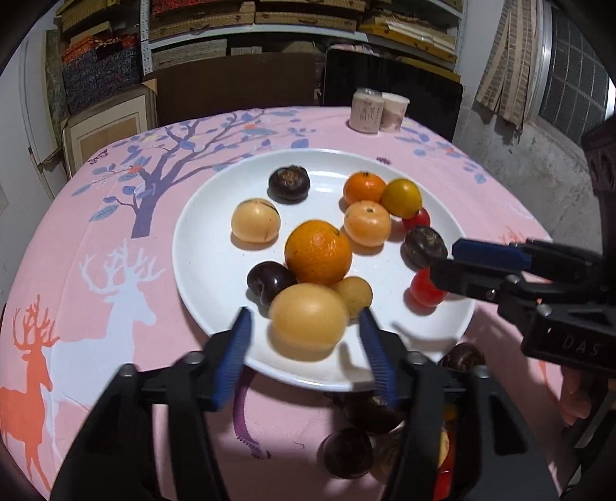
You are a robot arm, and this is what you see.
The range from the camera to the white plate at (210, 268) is 17.1 centimeters.
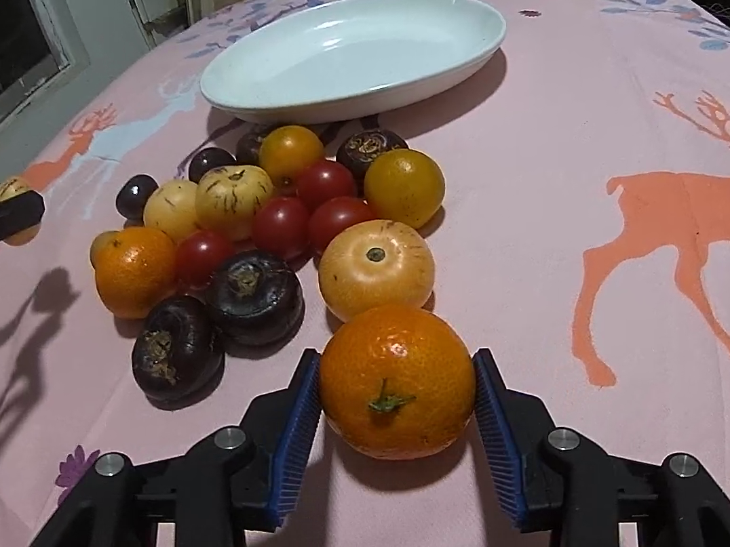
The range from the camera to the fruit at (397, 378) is 9.9 centimeters.
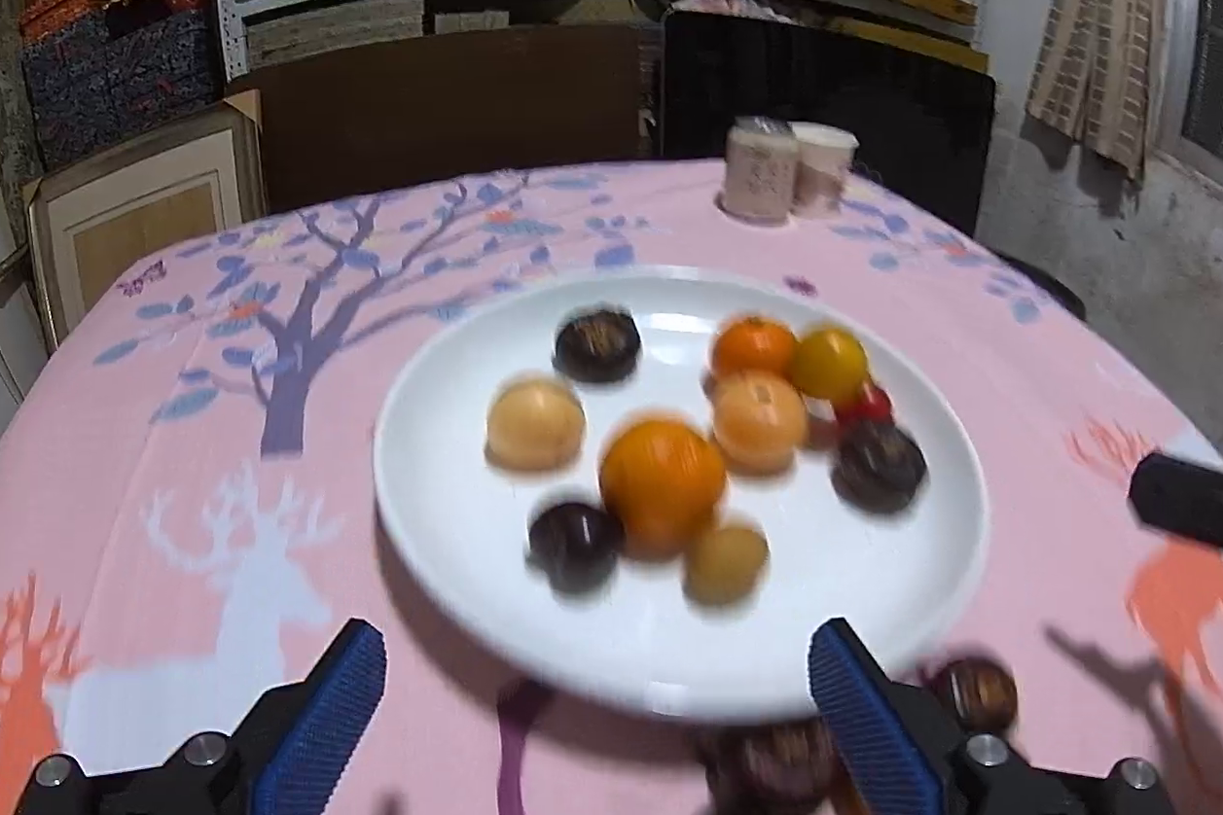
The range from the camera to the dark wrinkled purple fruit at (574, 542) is 19.7 centimeters.
